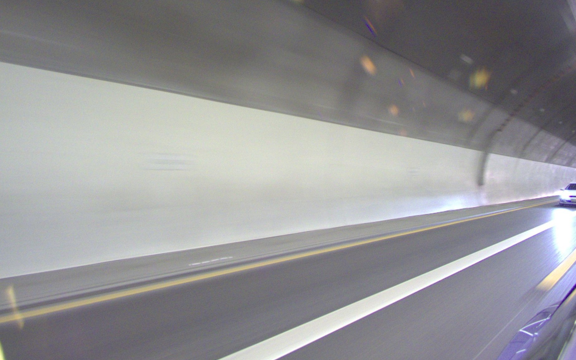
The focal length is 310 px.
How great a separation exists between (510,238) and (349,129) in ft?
16.4

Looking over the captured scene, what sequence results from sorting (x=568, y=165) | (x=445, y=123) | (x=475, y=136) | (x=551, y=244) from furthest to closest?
(x=568, y=165)
(x=475, y=136)
(x=445, y=123)
(x=551, y=244)

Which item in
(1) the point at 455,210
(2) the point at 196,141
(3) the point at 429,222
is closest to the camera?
(2) the point at 196,141

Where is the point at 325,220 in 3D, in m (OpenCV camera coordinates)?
(1.07, 1.13, 8.94)

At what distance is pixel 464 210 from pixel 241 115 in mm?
11811

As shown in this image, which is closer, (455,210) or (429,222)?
(429,222)

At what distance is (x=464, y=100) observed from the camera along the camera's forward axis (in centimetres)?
1300

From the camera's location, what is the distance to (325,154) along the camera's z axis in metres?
9.15

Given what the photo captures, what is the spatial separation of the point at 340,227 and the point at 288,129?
319 centimetres

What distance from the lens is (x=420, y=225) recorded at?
9.59m

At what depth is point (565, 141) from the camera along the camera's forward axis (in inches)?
1086

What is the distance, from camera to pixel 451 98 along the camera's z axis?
12383mm

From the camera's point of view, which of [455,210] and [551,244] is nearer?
[551,244]

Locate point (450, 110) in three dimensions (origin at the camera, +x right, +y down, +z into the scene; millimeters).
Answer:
(6685, -2743, 12933)

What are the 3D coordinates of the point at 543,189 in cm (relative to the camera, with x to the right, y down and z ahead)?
(2219, 83, 2755)

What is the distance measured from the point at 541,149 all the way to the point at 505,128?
1041cm

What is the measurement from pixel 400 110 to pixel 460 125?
518 centimetres

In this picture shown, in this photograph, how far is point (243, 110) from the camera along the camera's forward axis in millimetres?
7016

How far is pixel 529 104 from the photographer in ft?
56.5

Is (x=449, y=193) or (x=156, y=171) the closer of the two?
(x=156, y=171)

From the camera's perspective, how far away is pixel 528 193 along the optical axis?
78.7 feet

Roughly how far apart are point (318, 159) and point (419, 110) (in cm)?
509

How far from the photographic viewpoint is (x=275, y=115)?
25.0ft
